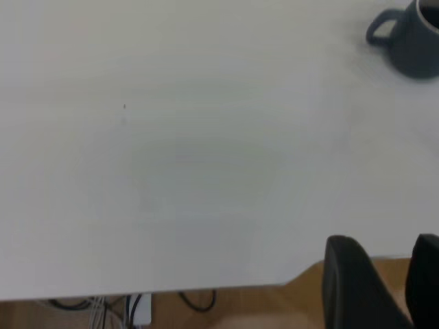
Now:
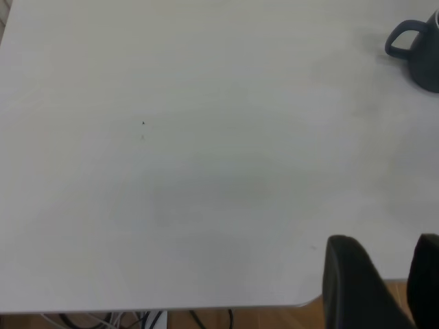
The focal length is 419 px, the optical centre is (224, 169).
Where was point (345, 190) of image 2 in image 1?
[325, 173]
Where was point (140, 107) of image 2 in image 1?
[121, 91]
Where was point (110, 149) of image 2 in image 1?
[93, 135]
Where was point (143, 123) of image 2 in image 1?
[124, 106]
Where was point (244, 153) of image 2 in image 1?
[227, 138]
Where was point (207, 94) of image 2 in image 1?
[189, 77]
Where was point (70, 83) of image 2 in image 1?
[49, 67]
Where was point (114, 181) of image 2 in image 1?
[98, 168]
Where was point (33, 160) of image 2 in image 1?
[14, 146]
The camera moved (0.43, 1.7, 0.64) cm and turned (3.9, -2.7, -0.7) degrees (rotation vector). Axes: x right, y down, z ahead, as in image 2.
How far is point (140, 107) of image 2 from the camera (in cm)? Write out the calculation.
In image 1: (121, 91)
Lens distortion: small
With the camera's turn undone = (121, 91) rotated by (-3.9, 2.7, 0.7) degrees = (143, 120)
Parallax in y = 120 - 107 = 13 px
Pixels from centre = 120 - 169 = -49 px
Depth = (focal length * move down - pixels from centre * move ahead) / parallax = (419 * 1.7 - (-49) * 0.64) / 13 = (712.3 - (-31.36)) / 13 = 743.66 / 13 = 57.2 cm
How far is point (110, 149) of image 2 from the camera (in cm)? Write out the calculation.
In image 1: (93, 135)
Lens distortion: small
With the camera's turn undone = (93, 135) rotated by (-3.9, 2.7, 0.7) degrees = (115, 162)
Parallax in y = 162 - 149 = 13 px
Pixels from centre = 162 - 169 = -7 px
Depth = (focal length * move down - pixels from centre * move ahead) / parallax = (419 * 1.7 - (-7) * 0.64) / 13 = (712.3 - (-4.48)) / 13 = 716.78 / 13 = 55.1 cm
